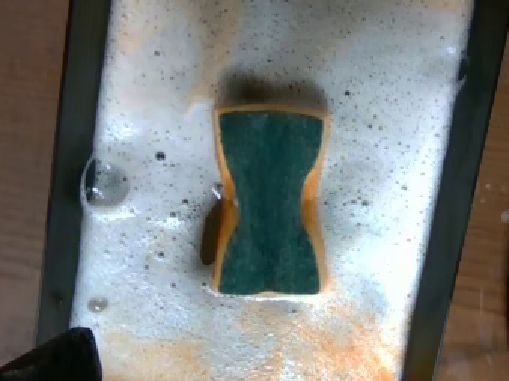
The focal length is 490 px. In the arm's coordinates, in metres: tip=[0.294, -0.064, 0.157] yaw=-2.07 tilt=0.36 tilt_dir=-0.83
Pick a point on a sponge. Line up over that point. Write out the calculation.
Sponge: at (268, 202)
Where the gripper would land: (277, 222)
Gap right in the picture ≈ -0.004 m
Gap up in the picture ≈ 0.010 m
Picture right, in the arm's axes = (cos(yaw), sin(yaw)) = (cos(-2.07), sin(-2.07)) = (-0.479, -0.878)
Picture up, in the arm's axes = (-sin(yaw), cos(yaw)) = (0.878, -0.479)
Move = gap right × picture right + gap up × picture up = -0.004 × (-0.479, -0.878) + 0.010 × (0.878, -0.479) = (0.011, -0.001) m
New position = tip + move = (0.294, -0.064) + (0.011, -0.001) = (0.305, -0.065) m
Length of the move = √(0.011² + (-0.001)²) = 0.011 m
Already lined up (within 0.02 m)? 0.011 < 0.02, so yes
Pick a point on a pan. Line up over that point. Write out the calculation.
Pan: at (451, 198)
Where the gripper would land: (277, 222)
Gap right in the picture ≈ 0.092 m
Gap up in the picture ≈ 0.008 m
Picture right, in the arm's axes = (cos(yaw), sin(yaw)) = (cos(-2.07), sin(-2.07)) = (-0.479, -0.878)
Picture up, in the arm's axes = (-sin(yaw), cos(yaw)) = (0.878, -0.479)
Move = gap right × picture right + gap up × picture up = 0.092 × (-0.479, -0.878) + 0.008 × (0.878, -0.479) = (-0.037, -0.085) m
New position = tip + move = (0.294, -0.064) + (-0.037, -0.085) = (0.257, -0.149) m
Length of the move = √((-0.037)² + (-0.085)²) = 0.093 m
Already lined up (within 0.02 m)? 0.093 ≥ 0.02, so no
